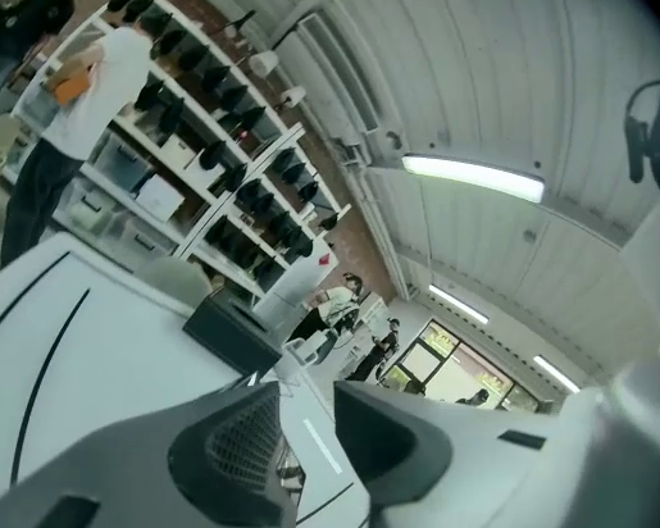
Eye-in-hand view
which one is more distant the point at (424, 281) or the point at (418, 212)
Answer in a sentence.
=> Out of the point at (424, 281) and the point at (418, 212), the one further from the camera is the point at (424, 281).
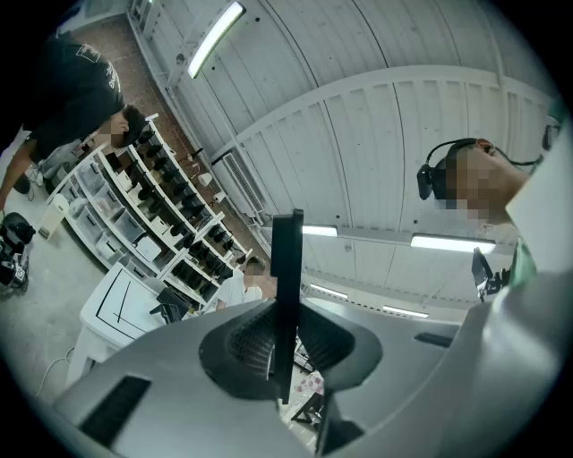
which one is more distant the point at (325, 238) or the point at (307, 181)
Answer in a sentence.
=> Out of the point at (325, 238) and the point at (307, 181), the one further from the camera is the point at (325, 238).
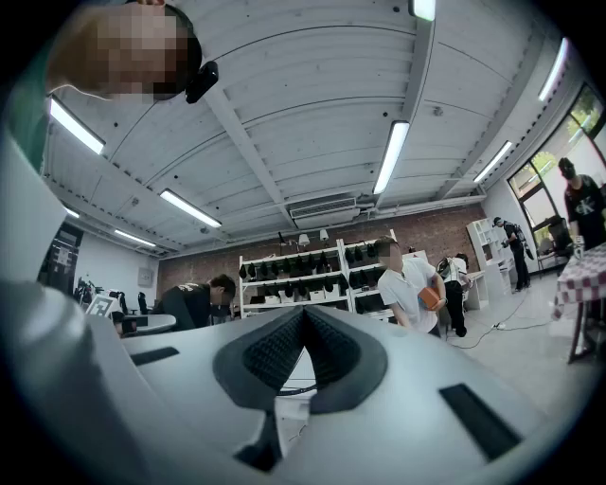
which one is more distant the point at (300, 106) or the point at (371, 176)
Answer in a sentence.
=> Out of the point at (300, 106) and the point at (371, 176), the one further from the camera is the point at (371, 176).
